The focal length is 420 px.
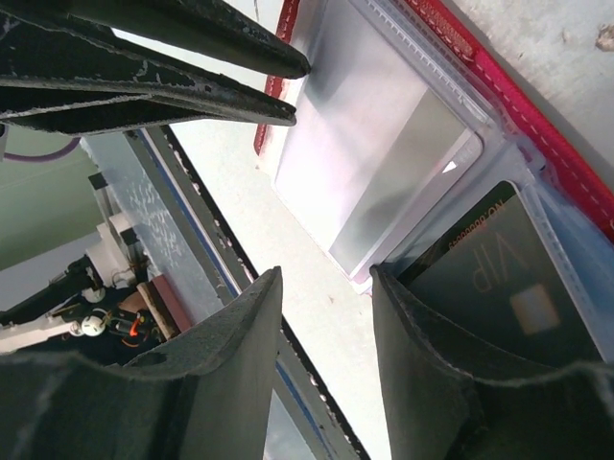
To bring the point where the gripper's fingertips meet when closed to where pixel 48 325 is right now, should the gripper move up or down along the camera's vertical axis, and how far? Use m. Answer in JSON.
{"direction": "down", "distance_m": 0.164}

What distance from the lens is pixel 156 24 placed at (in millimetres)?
106

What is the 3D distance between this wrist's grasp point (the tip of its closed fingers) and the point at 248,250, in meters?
0.141

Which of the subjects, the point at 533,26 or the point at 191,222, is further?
the point at 191,222

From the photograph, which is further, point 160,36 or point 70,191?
point 70,191

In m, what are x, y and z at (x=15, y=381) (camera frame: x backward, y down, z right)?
(-0.034, 0.012, -0.023)

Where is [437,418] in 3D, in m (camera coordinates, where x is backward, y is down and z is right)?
(-0.062, 0.029, 0.020)

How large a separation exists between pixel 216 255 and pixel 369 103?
27.3 centimetres

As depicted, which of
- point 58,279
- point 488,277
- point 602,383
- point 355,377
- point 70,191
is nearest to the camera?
point 602,383

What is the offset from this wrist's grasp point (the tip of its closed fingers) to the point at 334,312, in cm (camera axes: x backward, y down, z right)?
(-6.4, 2.6, 0.7)

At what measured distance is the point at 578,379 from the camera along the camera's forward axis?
3.2 cm

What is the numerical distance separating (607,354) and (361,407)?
18.7cm

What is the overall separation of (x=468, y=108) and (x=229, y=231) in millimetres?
232

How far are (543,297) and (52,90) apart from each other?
0.426 feet

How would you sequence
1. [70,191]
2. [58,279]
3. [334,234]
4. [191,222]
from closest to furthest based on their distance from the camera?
[334,234], [191,222], [58,279], [70,191]

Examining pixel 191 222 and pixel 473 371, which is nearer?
pixel 473 371

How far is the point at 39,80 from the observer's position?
0.086 meters

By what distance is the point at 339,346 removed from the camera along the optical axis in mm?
228

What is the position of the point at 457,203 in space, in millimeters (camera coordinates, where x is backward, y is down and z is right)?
(-98, -6, 36)

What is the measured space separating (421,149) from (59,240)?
7.098 ft

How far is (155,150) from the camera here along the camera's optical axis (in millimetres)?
370

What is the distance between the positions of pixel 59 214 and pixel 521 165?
2.027 metres

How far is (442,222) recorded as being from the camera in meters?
0.103

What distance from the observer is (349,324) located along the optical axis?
20.4cm

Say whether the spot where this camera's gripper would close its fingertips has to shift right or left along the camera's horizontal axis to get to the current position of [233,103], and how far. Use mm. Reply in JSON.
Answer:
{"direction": "left", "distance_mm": 26}

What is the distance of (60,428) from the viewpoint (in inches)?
1.31

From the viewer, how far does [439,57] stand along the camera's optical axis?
89 mm
